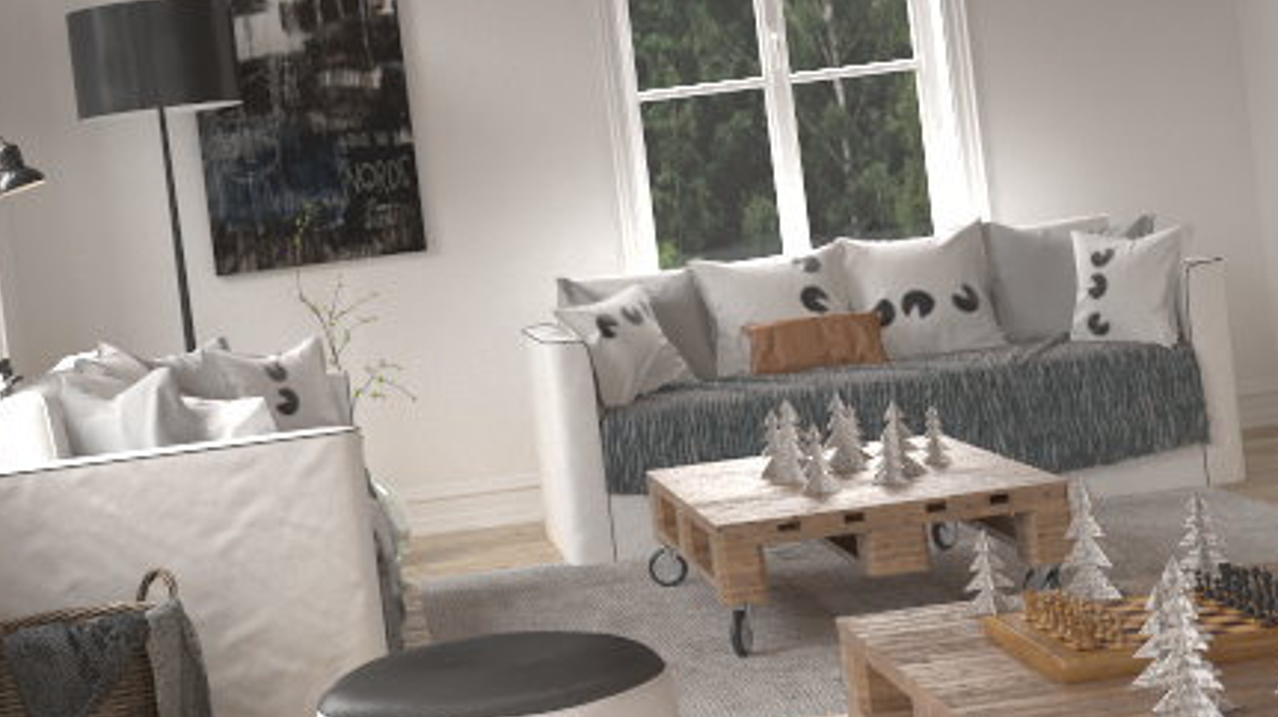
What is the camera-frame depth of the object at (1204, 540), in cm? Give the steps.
Opposite edges: (1188, 490), (1206, 589)
True size across the view ≈ 16.3 cm
Size in the image = √((1206 − 1188)² + (589 − 490)²) = 101 px
Focal length ≈ 2630 px
Depth = focal length × true size ÷ size in the image = 2630 × 16.3 ÷ 101 = 424.4 cm
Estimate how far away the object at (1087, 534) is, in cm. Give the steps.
Opposite edges: (1076, 479), (1111, 602)
True size across the view ≈ 20.7 cm
Size in the image = √((1111 − 1076)² + (602 − 479)²) = 128 px
Depth = focal length × true size ÷ size in the image = 2630 × 20.7 ÷ 128 = 425.3 cm
